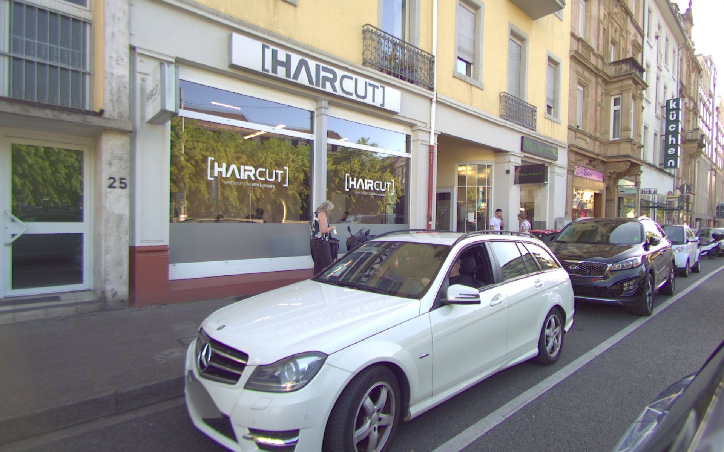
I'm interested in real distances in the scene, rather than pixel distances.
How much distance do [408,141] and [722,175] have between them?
210 ft

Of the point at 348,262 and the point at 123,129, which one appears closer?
the point at 348,262

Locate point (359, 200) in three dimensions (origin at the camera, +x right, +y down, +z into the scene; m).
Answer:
(0.09, -0.72, 13.54)

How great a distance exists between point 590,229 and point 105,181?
933cm

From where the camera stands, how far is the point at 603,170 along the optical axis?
18.3 m

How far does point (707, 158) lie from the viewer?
40593 millimetres

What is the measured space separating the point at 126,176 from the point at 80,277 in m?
1.78

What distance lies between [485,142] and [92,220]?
10255 millimetres

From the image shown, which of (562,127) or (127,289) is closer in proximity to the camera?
(127,289)

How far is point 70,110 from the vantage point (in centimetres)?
469

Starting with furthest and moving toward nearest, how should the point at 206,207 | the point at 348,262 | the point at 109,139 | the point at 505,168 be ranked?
the point at 505,168, the point at 206,207, the point at 109,139, the point at 348,262

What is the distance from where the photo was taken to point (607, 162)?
732 inches

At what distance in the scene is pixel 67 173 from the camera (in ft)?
18.2

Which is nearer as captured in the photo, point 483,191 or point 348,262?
point 348,262

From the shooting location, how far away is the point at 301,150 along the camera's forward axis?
24.9ft

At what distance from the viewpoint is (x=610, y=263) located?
20.2 feet

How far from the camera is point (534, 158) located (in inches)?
554

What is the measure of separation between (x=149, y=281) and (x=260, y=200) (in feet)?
22.6

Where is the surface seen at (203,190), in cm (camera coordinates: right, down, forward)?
(-453, -88, 1106)

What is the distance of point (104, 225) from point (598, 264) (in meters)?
7.67

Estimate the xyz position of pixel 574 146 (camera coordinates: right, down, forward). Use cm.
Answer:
(901, -301, 1555)

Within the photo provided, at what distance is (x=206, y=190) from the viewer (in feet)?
36.4

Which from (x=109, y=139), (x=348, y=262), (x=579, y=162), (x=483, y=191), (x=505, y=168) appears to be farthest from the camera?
(x=579, y=162)
